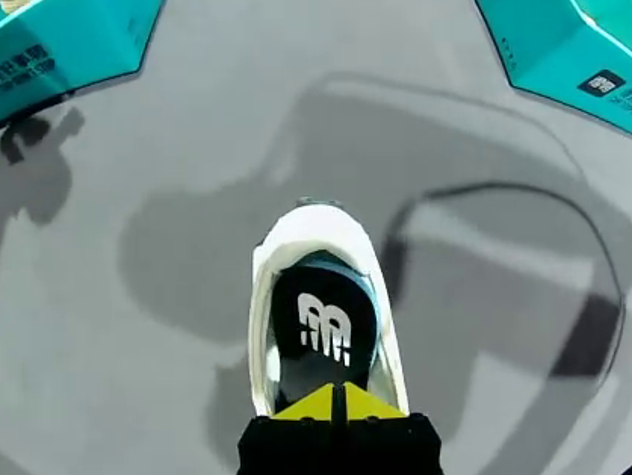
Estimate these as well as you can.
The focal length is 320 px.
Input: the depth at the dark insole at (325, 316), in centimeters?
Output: 15.7 cm
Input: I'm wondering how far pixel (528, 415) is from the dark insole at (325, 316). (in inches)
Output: 10.8 in
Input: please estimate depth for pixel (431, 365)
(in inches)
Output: 9.7 in
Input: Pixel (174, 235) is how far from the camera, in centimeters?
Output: 24.6 cm
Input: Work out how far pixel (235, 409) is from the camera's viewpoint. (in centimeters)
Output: 22.8 cm
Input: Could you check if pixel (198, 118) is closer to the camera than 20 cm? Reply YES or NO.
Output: NO
